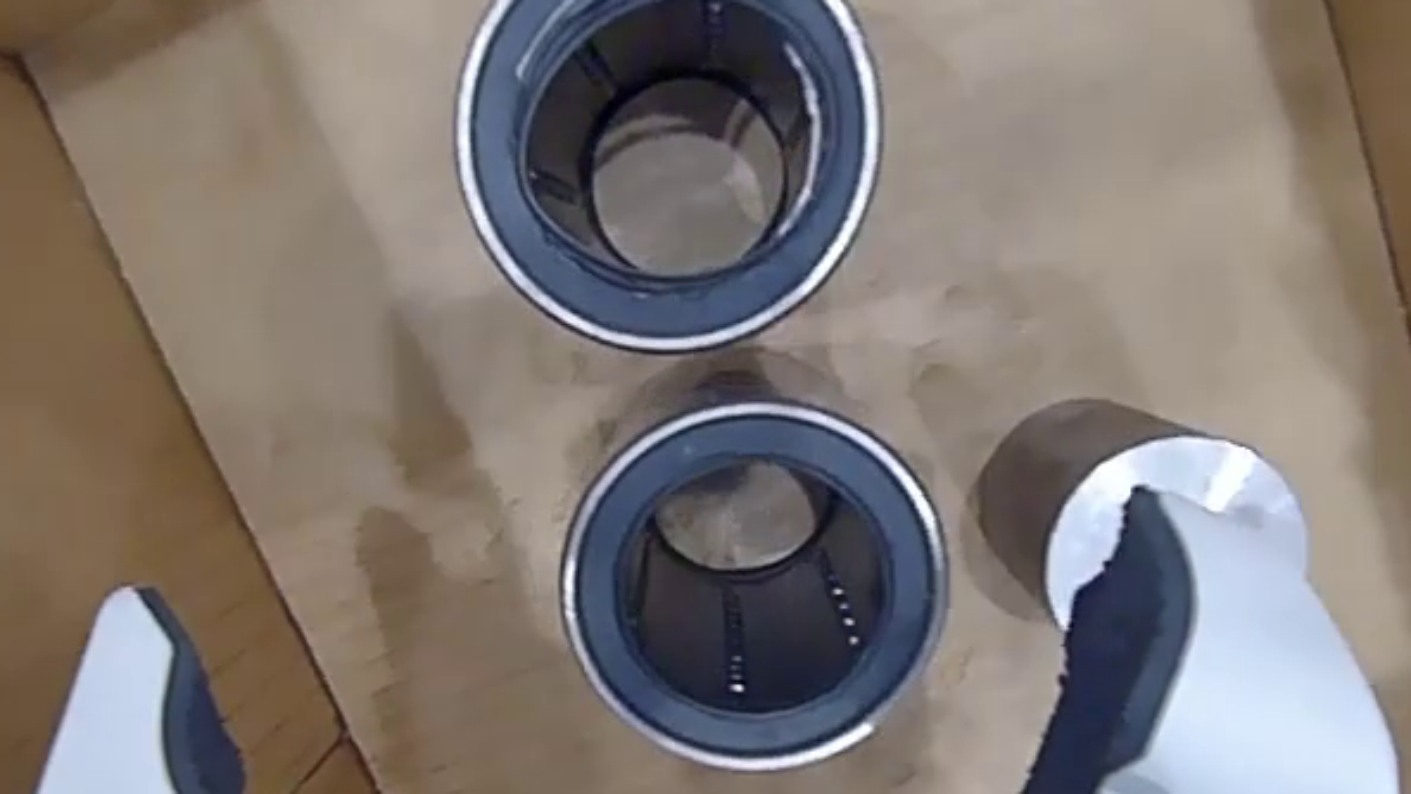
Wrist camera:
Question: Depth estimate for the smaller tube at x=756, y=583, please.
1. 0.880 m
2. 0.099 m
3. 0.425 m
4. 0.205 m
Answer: 4.

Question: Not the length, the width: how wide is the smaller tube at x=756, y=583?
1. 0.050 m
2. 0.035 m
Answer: 1.

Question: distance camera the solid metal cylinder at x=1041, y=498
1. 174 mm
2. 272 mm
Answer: 1.

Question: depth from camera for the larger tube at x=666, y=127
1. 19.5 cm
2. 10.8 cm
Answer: 1.

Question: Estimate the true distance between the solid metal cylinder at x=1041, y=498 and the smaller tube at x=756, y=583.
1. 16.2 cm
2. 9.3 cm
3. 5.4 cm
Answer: 3.

